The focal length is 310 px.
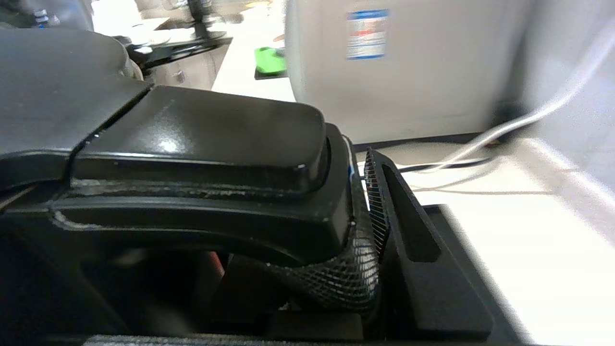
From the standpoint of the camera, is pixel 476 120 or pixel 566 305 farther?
pixel 476 120

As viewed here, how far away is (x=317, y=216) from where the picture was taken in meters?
0.055

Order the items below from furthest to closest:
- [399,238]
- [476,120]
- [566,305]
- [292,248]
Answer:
[476,120] > [566,305] > [399,238] > [292,248]

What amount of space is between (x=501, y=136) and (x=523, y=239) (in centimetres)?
22.3

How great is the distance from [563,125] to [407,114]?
0.225 meters

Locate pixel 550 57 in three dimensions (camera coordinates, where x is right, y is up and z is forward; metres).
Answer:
(0.366, 0.186, 0.467)

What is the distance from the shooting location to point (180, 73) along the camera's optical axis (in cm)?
152.7

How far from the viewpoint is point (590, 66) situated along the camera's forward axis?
1.348ft

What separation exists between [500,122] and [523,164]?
0.284ft

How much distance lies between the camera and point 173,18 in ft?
6.146

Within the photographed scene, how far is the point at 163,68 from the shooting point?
56.79 inches

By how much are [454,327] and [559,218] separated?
0.487 metres

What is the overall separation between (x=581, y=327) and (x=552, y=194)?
22.1cm

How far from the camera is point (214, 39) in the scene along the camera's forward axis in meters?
1.431

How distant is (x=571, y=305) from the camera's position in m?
0.328

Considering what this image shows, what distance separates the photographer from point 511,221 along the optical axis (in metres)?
0.430

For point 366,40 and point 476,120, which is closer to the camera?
point 366,40

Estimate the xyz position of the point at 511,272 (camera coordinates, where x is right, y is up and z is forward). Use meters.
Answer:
(0.237, -0.110, 0.364)

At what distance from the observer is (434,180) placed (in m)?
0.501

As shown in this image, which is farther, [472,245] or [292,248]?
[472,245]

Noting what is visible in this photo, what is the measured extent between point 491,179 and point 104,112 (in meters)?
0.555

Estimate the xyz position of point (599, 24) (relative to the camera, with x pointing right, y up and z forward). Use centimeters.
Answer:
(37.1, 19.9, 39.5)

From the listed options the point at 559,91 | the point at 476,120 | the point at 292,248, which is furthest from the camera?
the point at 476,120
